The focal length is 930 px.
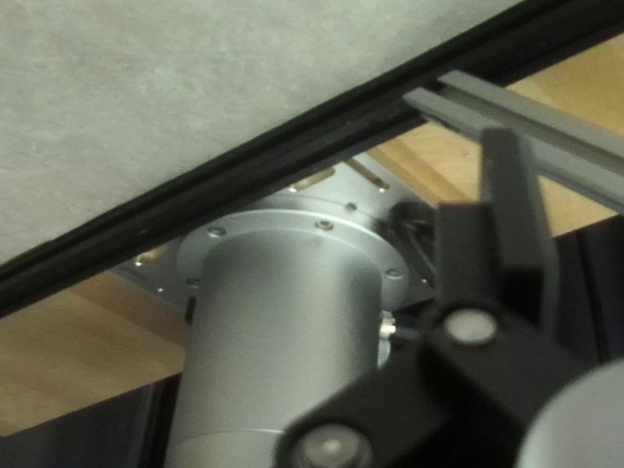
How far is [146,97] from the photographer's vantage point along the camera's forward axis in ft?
1.315

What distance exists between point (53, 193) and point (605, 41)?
277mm

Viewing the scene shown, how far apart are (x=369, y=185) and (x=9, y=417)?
1.305 ft

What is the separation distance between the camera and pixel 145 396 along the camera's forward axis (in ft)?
3.298

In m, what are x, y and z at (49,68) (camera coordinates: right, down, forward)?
(-0.108, -0.069, 0.392)

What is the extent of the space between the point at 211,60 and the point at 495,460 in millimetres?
317

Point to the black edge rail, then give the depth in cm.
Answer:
(258, 153), 40.8 cm

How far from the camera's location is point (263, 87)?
38.7cm

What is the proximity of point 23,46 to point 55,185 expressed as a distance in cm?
9.5

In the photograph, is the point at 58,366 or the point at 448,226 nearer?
the point at 448,226

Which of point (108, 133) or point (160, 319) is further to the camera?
point (160, 319)

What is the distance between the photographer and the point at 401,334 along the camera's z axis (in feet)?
0.371

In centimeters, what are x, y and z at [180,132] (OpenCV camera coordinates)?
(-5.8, -4.6, 41.7)

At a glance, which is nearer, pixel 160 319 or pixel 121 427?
pixel 160 319

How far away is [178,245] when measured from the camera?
0.487m

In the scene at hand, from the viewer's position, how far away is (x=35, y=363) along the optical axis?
2.062ft

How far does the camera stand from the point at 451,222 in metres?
0.128

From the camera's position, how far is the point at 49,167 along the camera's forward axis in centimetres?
44.9
